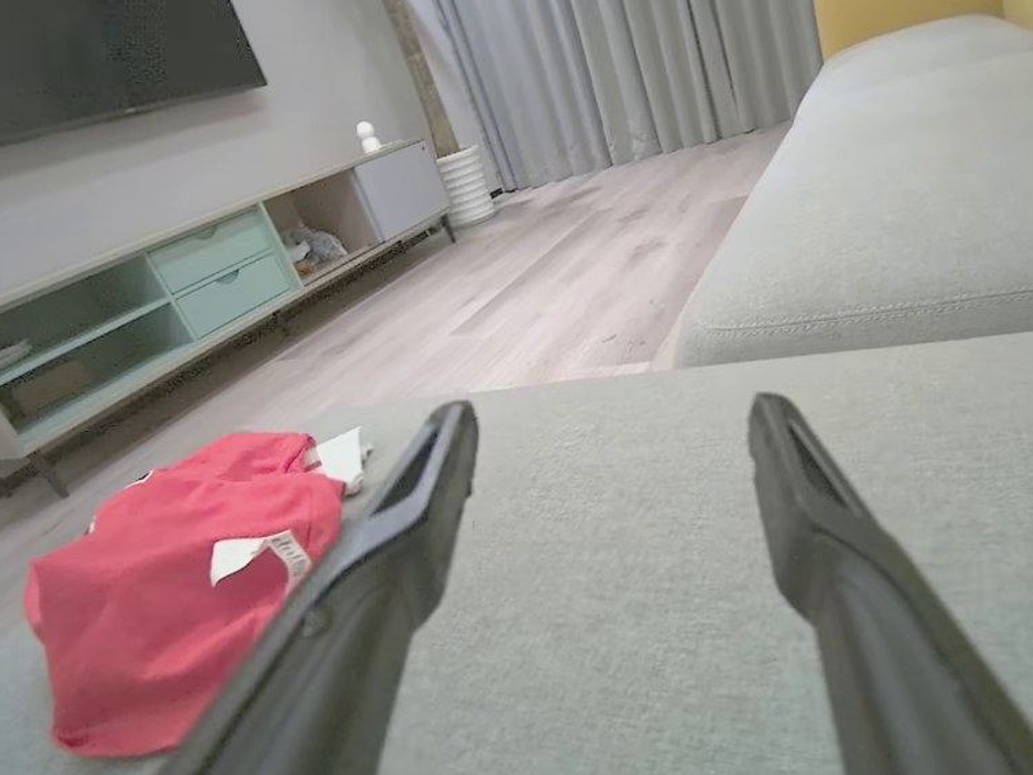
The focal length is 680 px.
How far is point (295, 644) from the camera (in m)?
0.07
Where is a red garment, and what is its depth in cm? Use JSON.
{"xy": [166, 585], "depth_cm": 29.5}
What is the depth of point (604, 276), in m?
1.98
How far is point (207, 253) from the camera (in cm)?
207.0
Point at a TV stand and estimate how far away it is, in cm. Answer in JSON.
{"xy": [141, 327], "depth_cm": 205.2}
